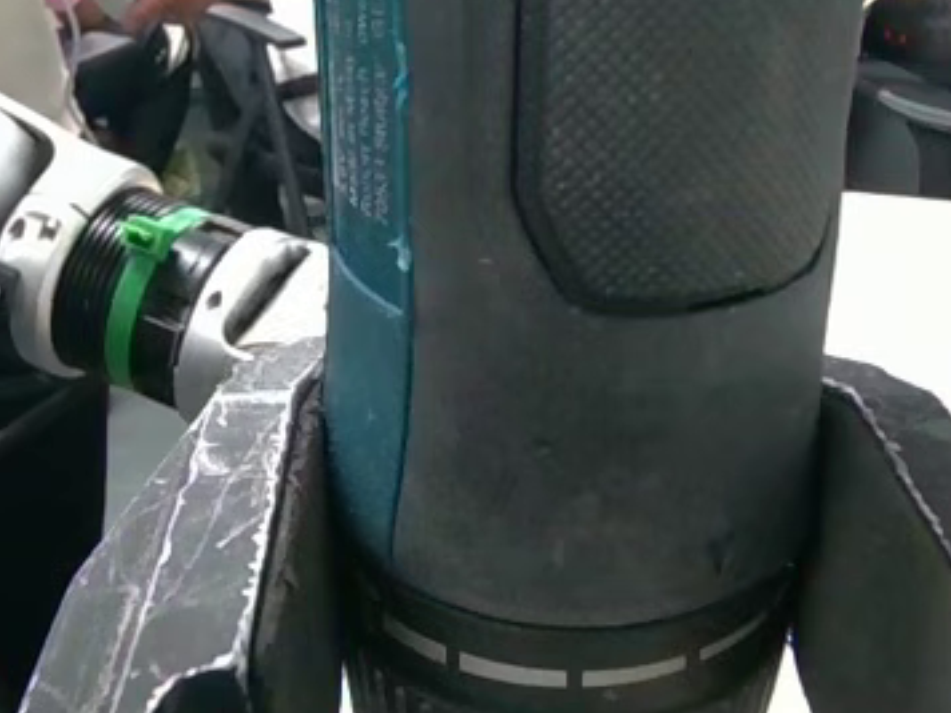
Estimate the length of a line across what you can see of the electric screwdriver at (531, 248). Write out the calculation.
True span: about 3.4 cm
Opposite edges: (332, 248), (832, 248)
Span in pixels = 832 - 332 = 500 px
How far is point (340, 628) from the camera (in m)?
0.084
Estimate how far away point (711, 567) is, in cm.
7.4
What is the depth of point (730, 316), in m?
0.066
